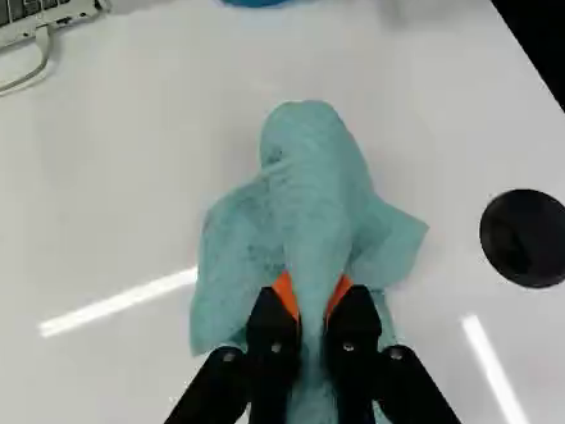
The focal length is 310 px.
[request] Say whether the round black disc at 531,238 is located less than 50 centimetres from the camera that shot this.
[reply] Yes
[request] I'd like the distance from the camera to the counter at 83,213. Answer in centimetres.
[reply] 30 centimetres
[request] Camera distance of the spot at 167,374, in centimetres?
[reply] 25 centimetres
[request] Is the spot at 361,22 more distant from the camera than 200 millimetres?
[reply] Yes
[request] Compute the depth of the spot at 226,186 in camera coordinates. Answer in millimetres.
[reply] 288 millimetres
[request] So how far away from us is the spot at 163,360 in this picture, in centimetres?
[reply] 25 centimetres
